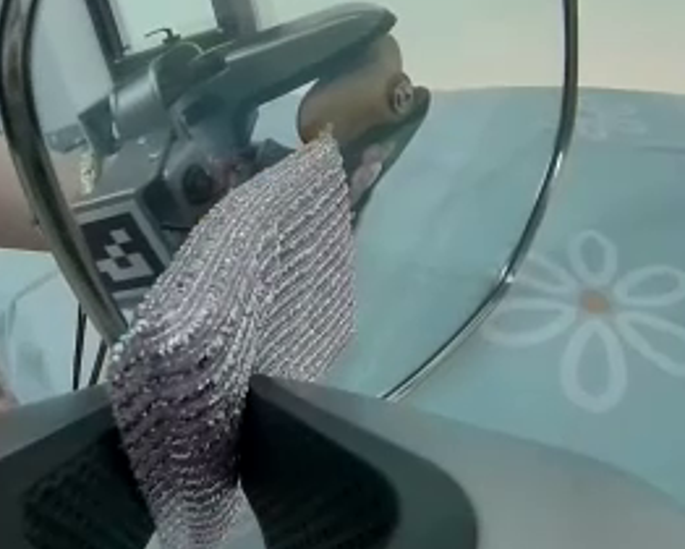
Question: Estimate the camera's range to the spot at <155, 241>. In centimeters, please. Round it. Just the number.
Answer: 14

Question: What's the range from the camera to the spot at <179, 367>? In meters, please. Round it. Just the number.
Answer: 0.07

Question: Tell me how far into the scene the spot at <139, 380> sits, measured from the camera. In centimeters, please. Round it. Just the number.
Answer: 7

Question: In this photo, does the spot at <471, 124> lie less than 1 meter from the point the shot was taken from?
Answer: Yes

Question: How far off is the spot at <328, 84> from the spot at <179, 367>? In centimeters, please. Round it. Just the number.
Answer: 15

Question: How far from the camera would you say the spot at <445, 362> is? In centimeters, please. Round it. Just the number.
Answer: 25

